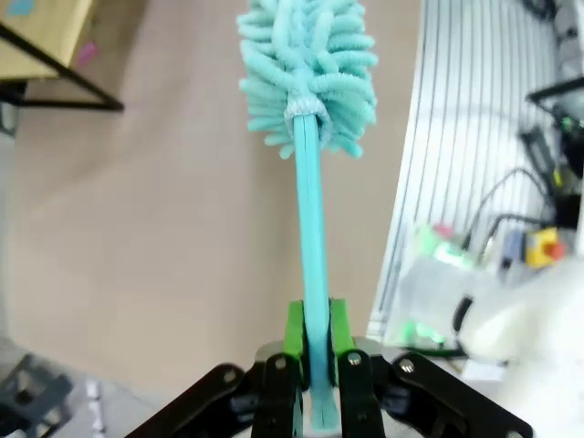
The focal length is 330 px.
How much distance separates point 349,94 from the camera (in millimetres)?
129

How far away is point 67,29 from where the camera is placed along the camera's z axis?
228 mm

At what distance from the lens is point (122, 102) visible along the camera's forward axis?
0.392 m

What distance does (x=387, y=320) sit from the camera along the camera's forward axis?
60.5 cm

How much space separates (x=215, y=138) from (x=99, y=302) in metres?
0.288

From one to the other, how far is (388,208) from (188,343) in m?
0.339

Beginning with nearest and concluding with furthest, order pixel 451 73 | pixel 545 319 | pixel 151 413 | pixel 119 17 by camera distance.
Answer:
pixel 545 319, pixel 119 17, pixel 451 73, pixel 151 413

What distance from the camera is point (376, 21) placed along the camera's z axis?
1.372 feet

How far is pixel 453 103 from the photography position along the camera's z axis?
1.932 feet

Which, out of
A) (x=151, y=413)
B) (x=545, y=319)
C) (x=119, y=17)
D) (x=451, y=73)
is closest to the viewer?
(x=545, y=319)

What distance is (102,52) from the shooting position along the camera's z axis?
1.244 feet

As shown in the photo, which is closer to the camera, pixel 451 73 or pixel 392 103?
pixel 392 103

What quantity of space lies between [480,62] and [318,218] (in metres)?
0.702

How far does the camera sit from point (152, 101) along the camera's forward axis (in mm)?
398

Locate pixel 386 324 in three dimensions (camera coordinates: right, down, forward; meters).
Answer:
(0.174, 0.192, 0.606)

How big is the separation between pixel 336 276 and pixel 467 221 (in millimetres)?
341

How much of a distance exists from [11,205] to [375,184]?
561 millimetres

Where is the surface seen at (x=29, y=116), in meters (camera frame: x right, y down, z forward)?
(-0.413, -0.168, 0.373)

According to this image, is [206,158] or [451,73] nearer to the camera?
[206,158]

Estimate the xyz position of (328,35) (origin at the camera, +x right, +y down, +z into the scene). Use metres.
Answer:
(0.014, -0.080, 0.124)

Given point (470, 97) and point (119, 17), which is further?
point (470, 97)

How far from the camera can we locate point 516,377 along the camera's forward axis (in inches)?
10.88

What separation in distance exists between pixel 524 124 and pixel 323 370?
764mm
